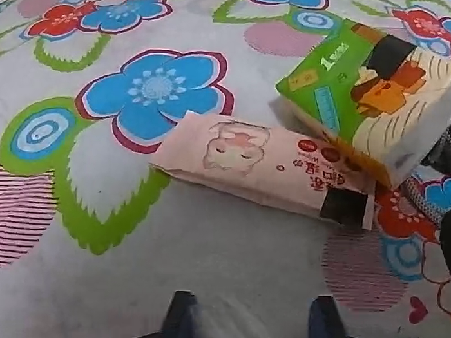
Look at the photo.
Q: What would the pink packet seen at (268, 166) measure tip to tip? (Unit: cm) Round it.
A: 9 cm.
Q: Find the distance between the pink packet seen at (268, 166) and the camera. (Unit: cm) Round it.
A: 16 cm.
